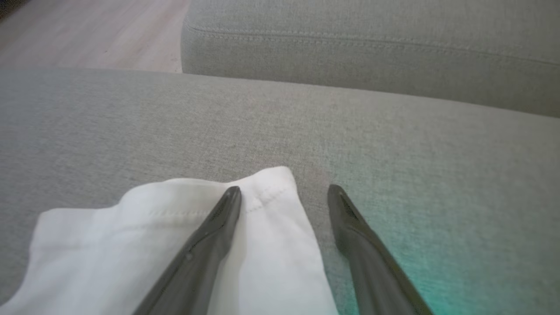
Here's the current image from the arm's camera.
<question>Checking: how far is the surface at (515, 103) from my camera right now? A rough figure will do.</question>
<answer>21 cm</answer>
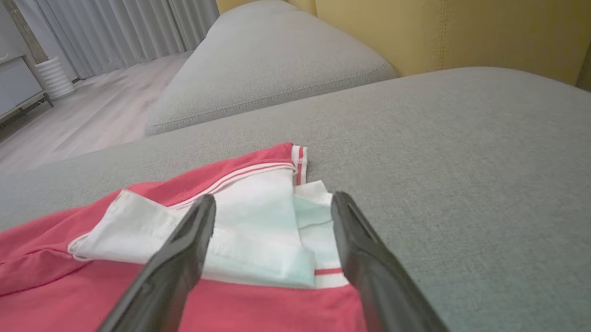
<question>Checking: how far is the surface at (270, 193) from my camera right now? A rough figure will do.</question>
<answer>19 cm</answer>
